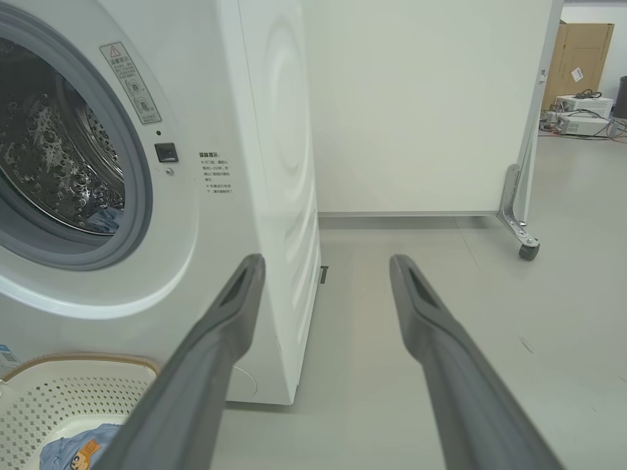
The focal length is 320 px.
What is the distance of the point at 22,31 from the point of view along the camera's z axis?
299 millimetres

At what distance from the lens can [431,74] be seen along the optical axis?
0.834 meters

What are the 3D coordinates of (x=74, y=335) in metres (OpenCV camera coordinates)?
(-0.394, 0.167, 0.514)

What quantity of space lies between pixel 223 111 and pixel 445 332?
0.296 meters

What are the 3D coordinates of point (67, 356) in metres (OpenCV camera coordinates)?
(-0.415, 0.206, 0.523)

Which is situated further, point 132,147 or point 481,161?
point 481,161

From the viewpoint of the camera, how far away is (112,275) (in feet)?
1.513

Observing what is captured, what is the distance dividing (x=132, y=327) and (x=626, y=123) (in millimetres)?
2999

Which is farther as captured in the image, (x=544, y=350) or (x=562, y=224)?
(x=562, y=224)

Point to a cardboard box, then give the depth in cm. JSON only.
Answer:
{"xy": [583, 59], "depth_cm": 230.4}

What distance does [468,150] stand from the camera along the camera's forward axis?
936mm

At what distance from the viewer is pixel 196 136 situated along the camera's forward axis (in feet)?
1.054

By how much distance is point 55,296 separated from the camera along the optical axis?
499 mm

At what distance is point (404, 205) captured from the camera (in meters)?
1.042

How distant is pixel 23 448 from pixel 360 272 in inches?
30.70

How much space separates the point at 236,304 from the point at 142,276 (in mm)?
435

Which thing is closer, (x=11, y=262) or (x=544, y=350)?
(x=11, y=262)

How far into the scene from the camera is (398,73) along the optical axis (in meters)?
0.840
